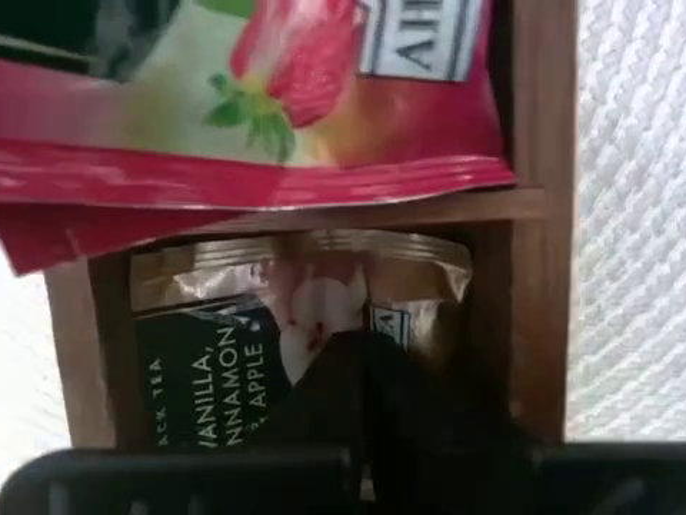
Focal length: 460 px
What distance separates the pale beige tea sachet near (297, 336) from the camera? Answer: Looking through the camera, the pale beige tea sachet near (297, 336) is about 0.100 m away.
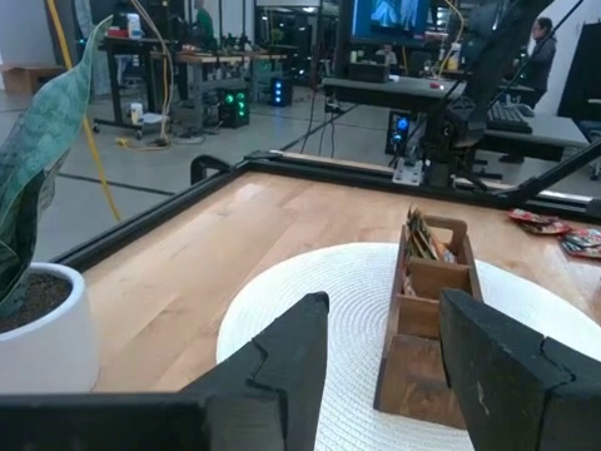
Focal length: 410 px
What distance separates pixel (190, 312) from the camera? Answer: Looking through the camera, pixel (190, 312) is about 0.395 m away.
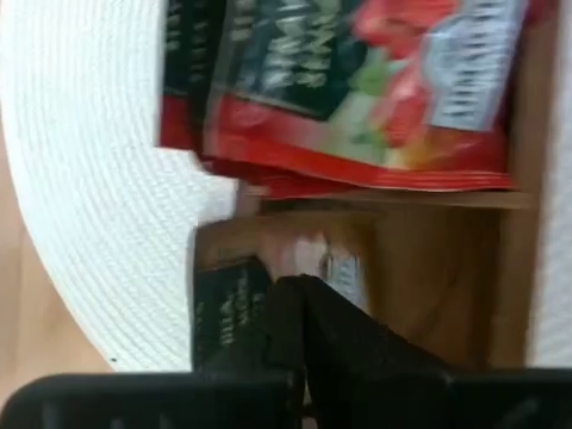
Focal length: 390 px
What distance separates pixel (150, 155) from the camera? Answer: Looking through the camera, pixel (150, 155) is about 0.182 m away.
